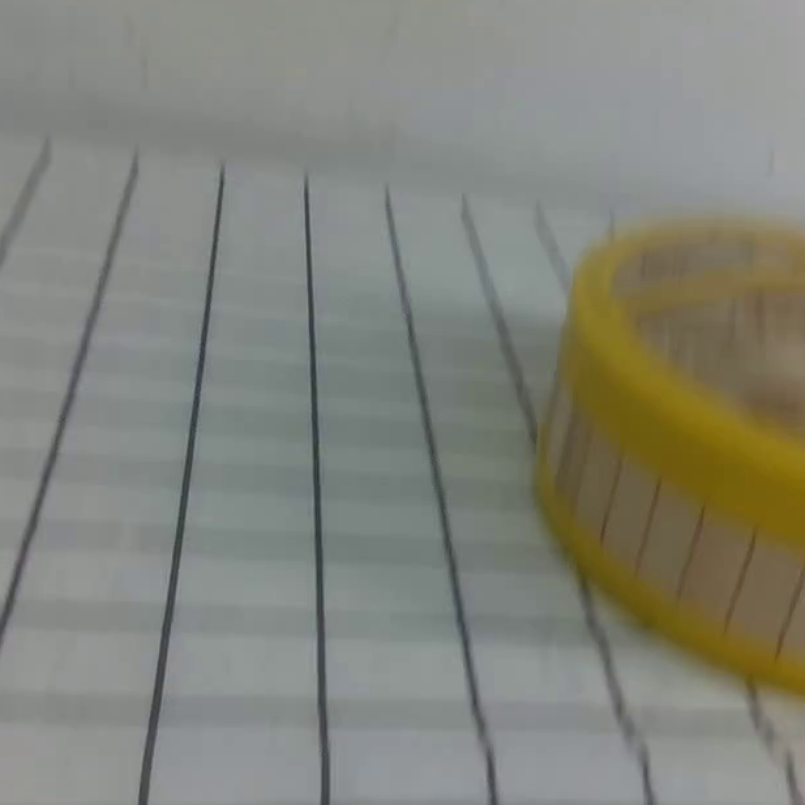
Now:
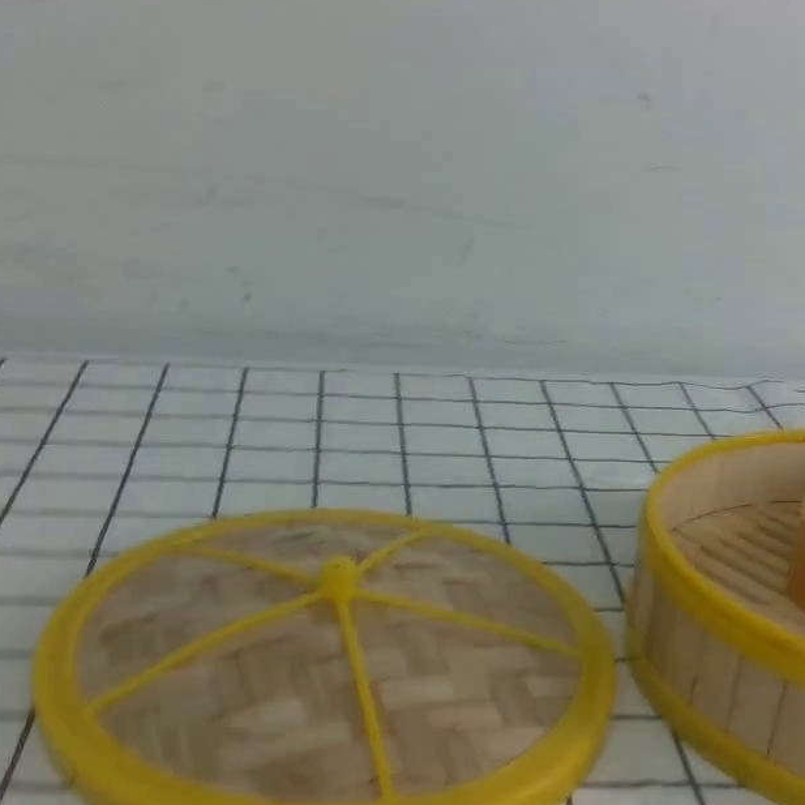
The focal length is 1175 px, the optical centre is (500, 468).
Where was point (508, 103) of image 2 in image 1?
out of view
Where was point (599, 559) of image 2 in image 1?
[511, 381]
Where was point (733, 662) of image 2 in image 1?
[650, 483]
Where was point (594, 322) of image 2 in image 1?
[520, 141]
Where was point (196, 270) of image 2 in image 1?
[83, 41]
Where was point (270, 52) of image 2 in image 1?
out of view
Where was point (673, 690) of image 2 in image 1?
[583, 514]
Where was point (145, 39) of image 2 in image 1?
out of view
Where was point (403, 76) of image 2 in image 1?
out of view
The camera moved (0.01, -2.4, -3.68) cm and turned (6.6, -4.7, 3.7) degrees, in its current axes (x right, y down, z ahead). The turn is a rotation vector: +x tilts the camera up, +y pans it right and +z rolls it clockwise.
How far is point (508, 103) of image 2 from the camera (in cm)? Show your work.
Match in image 1: out of view, so can't triangulate
Depth: about 74.8 cm
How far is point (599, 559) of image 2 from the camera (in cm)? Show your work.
Match in image 1: (511, 381)
Lens distortion: small
Without the rotation = (511, 381) rotated by (-6.6, 4.7, -3.7) degrees = (606, 513)
Disparity in y = 513 - 559 = -46 px
Pixels from centre = 513 - 468 = 45 px
Depth = (focal length * move down - pixels from centre * move ahead) / disparity = (1175 * (-2.4) - 45 * (-3.68)) / (-46) = (-2820 - (-165.6)) / (-46) = -2654.4 / (-46) = 57.7 cm
